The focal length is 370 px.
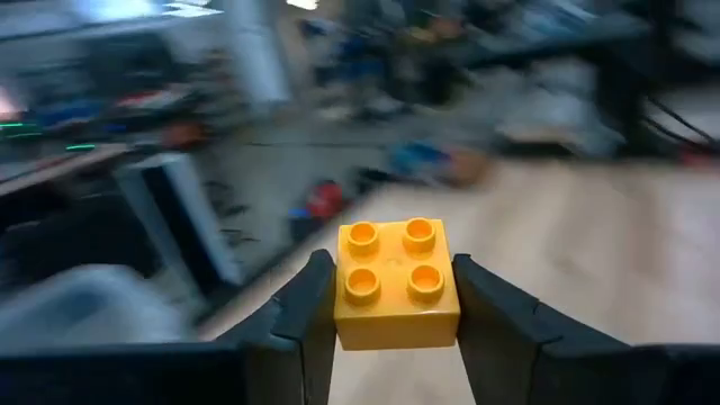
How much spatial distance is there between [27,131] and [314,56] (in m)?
2.97

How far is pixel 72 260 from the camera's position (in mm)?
2126

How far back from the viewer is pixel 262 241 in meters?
2.50

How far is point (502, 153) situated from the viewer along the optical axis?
65.4cm

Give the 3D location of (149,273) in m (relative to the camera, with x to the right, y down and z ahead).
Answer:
(-1.473, 0.467, 2.488)

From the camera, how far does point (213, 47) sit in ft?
13.84

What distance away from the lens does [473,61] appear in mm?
1042

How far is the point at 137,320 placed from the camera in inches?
9.44

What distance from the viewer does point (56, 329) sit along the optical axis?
310 millimetres

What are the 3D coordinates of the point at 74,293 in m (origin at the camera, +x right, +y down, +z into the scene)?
(-0.248, 0.075, 0.310)

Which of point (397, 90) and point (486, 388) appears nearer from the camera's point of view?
point (486, 388)

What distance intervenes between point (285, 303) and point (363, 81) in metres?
4.62

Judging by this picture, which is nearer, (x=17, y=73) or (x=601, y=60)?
(x=601, y=60)

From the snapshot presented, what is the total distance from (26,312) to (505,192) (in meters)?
0.57

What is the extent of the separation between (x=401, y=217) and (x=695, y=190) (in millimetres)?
377

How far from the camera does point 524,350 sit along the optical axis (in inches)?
2.46

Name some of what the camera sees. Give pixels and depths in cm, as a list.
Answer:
- yellow block (396, 285): 9.5 cm

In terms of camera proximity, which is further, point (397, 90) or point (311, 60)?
point (311, 60)
